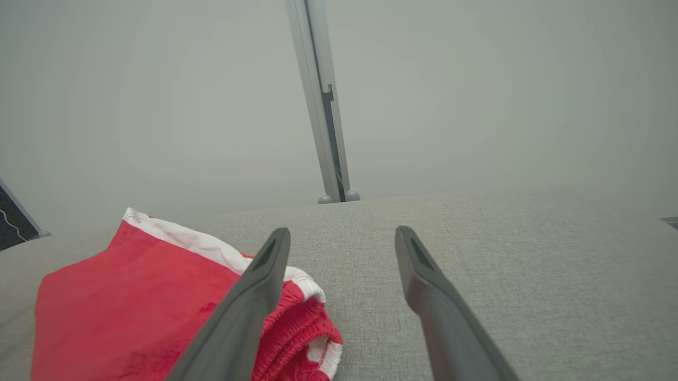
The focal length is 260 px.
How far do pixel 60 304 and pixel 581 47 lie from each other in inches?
35.22

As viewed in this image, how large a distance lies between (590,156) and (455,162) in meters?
0.317

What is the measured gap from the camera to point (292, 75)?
57.4cm

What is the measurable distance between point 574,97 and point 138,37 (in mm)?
959

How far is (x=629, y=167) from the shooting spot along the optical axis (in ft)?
1.985

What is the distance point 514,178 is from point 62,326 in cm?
82.2

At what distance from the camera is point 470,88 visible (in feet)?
1.839

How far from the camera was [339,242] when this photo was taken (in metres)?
0.291

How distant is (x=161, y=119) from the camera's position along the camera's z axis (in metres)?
0.640

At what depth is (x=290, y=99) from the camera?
600 millimetres

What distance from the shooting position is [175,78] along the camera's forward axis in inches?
23.21

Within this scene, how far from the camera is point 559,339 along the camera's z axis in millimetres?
163

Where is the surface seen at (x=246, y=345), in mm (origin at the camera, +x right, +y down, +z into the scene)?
(-24, 35, 67)

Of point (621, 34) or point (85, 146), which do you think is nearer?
point (621, 34)

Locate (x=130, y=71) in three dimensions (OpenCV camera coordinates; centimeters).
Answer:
(-48.1, -32.2, 58.7)

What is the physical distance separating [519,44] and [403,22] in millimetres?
238

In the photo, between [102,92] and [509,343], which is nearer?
[509,343]

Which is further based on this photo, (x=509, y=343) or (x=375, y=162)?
(x=375, y=162)

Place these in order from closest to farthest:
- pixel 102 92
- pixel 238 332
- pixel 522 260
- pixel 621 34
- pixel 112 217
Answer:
pixel 238 332
pixel 522 260
pixel 621 34
pixel 102 92
pixel 112 217

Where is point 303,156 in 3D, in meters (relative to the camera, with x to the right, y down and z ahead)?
(-0.088, -0.138, 0.665)

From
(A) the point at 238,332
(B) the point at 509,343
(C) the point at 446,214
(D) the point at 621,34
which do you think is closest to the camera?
(A) the point at 238,332

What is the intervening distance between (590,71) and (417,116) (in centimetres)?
36.1

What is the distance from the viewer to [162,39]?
55.2 centimetres
